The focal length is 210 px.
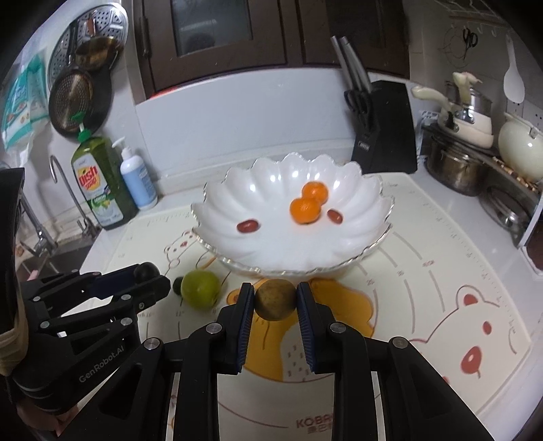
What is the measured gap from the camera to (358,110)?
1.203ft

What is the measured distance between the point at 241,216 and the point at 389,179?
340 millimetres

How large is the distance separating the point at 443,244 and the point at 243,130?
1.543 feet

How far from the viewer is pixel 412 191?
1.262 ft

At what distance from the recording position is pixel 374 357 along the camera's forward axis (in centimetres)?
6.2

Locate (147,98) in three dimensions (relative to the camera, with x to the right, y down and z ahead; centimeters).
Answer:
(-32.4, -34.5, 38.0)

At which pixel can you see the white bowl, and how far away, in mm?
(217, 217), 321 mm

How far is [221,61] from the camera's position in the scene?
1.206 ft

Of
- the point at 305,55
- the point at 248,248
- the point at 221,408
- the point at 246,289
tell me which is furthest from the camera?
the point at 305,55

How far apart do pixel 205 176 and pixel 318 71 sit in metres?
0.37

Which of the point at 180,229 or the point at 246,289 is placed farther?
the point at 180,229

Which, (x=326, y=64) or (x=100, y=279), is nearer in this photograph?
(x=100, y=279)

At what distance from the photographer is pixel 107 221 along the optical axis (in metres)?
0.39

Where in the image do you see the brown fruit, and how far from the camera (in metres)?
[276,299], 0.111 metres

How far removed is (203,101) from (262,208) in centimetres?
28.1

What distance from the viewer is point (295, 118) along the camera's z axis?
1.440 feet

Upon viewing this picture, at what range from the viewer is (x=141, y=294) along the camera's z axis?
120 mm

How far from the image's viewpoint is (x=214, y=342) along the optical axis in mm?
70

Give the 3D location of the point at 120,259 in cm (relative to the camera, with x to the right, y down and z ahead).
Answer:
(-29.5, 5.0, 32.1)
